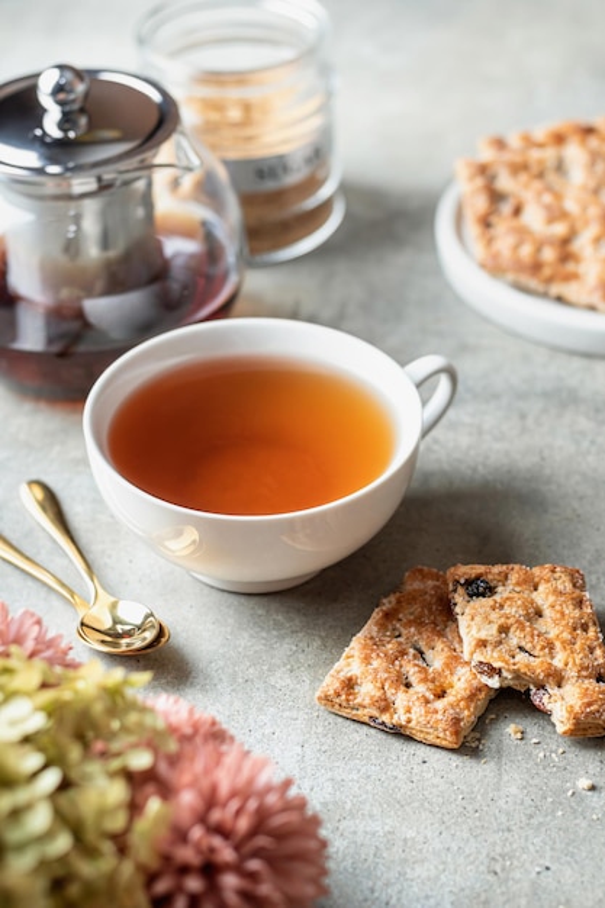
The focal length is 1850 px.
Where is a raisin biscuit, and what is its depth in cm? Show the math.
Location: (409, 667)
Opposite edges: (408, 572), (412, 737)
Apparent size = √((412 - 408)² + (737 - 572)²) = 165 px
Actual size ≈ 4.6 cm
Depth = focal length · actual size / apparent size = 1850 · 4.6 / 165 = 51.6 cm
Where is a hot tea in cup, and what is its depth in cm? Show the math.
Location: (258, 446)
Opposite edges: (90, 463), (438, 419)
Apparent size = √((438 - 90)² + (463 - 419)²) = 351 px
Actual size ≈ 10.6 cm
Depth = focal length · actual size / apparent size = 1850 · 10.6 / 351 = 55.9 cm
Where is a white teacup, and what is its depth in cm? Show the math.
Location: (274, 533)
Opposite edges: (103, 498), (449, 405)
Apparent size = √((449 - 103)² + (498 - 405)²) = 358 px
Actual size ≈ 10.3 cm
Depth = focal length · actual size / apparent size = 1850 · 10.3 / 358 = 53.2 cm
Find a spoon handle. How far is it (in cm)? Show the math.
Location: (55, 524)
Opposite edges: (26, 482), (96, 589)
Apparent size = √((96 - 26)² + (589 - 482)²) = 128 px
Actual size ≈ 4.1 cm
Depth = focal length · actual size / apparent size = 1850 · 4.1 / 128 = 59.3 cm
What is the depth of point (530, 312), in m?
0.67
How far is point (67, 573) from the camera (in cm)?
56.8
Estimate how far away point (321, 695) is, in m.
0.52
